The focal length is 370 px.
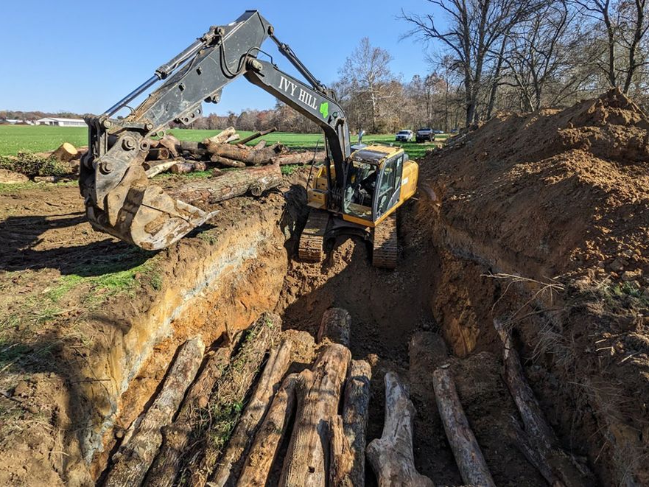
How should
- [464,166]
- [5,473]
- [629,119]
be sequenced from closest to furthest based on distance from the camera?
[5,473]
[629,119]
[464,166]

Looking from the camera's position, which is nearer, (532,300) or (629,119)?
(532,300)

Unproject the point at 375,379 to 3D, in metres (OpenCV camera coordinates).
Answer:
(0.72, 1.93, 5.27)

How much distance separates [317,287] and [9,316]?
5311 millimetres

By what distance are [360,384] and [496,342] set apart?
220 centimetres

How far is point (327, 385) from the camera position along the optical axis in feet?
14.9

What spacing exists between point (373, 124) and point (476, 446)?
46449 millimetres

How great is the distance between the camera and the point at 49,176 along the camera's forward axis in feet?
41.1

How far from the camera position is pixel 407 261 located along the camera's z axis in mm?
8780

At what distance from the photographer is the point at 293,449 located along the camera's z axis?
369 cm

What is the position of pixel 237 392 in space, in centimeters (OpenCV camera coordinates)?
(-110, 189, 475)

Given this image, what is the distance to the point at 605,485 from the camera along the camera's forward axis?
3035mm

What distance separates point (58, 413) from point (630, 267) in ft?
21.0

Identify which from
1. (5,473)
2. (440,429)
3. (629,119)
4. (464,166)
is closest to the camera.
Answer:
(5,473)

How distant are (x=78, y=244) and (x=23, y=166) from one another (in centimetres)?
756

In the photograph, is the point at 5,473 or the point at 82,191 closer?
the point at 5,473

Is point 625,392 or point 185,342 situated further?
point 185,342

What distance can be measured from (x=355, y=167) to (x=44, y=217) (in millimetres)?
7339

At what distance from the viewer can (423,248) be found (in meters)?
8.95

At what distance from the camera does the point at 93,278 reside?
18.6ft

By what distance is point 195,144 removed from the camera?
49.6ft

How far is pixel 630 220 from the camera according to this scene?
492 cm

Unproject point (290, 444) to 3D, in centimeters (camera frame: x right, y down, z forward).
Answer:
(-35, 206, 381)
